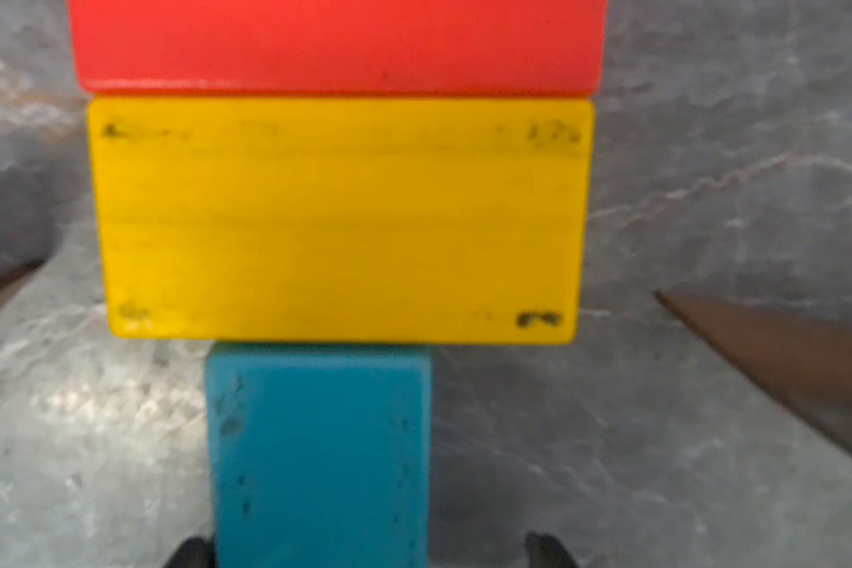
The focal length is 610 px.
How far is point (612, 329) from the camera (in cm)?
9.2
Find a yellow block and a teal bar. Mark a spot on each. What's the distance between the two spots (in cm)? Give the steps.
Yellow block: pixel (344, 220), depth ≈ 7.4 cm
Teal bar: pixel (319, 417), depth ≈ 7.8 cm
Gap in the image plane ≈ 2.4 cm
Depth gap = 7.8 - 7.4 = 0.4 cm
Distance = √(gap in the image plane² + depth gap²) = √(2.4² + 0.4²) = 2.4 cm
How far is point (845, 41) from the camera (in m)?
0.08
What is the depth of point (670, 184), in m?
0.09
